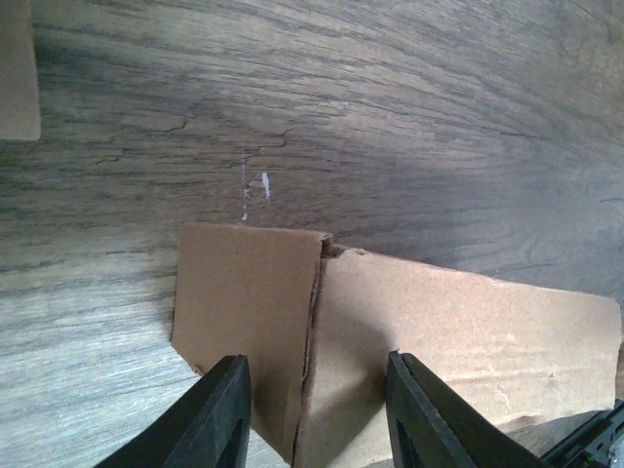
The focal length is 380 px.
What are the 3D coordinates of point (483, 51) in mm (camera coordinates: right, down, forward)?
(110, -122, 248)

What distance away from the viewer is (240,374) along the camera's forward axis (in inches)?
3.28

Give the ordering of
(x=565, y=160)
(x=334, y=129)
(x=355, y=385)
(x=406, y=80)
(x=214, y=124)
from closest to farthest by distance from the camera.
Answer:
(x=355, y=385), (x=214, y=124), (x=334, y=129), (x=406, y=80), (x=565, y=160)

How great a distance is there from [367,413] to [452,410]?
3.3cm

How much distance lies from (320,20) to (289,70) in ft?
0.099

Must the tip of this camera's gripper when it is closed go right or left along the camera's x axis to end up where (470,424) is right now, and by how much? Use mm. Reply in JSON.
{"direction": "right", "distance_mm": 23}

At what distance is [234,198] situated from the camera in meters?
0.164

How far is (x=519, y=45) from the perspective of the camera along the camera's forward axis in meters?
0.271

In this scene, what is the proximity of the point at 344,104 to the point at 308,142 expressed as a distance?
0.029m

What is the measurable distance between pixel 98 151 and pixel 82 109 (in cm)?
1.4

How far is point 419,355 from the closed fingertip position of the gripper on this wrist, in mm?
28

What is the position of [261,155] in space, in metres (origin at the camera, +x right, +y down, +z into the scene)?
(-0.024, -0.036, 0.169)

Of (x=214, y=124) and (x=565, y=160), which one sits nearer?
(x=214, y=124)

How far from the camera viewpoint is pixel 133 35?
0.135m

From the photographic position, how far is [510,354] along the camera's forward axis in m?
0.128

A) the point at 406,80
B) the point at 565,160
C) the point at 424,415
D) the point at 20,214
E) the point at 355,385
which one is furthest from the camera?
the point at 565,160

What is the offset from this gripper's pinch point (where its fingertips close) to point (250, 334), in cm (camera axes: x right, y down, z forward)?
(-1.8, -0.9, 0.4)

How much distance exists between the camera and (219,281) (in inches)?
4.65

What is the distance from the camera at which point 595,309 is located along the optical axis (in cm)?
17.0

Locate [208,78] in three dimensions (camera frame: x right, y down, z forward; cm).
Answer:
(-4.3, -6.3, 15.2)

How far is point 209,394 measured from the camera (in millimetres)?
70

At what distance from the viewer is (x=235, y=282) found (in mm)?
109

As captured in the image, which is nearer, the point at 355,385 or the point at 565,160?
the point at 355,385

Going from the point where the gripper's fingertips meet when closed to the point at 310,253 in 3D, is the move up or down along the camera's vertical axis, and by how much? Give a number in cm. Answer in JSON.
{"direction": "up", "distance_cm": 3.1}

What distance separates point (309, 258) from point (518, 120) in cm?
26.5
